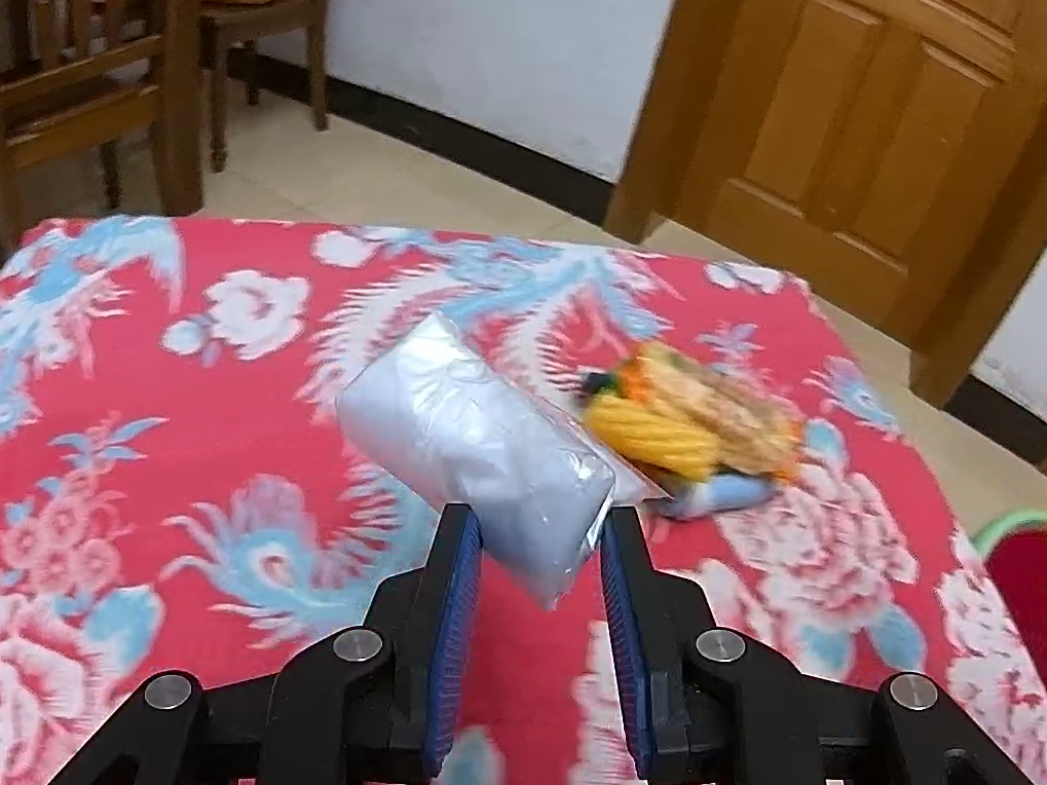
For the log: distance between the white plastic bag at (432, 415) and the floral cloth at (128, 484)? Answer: 7.1 inches
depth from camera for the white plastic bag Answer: 5.2 inches
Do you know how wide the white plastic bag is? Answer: 1.2 inches
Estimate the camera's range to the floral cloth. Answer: 8.7 inches
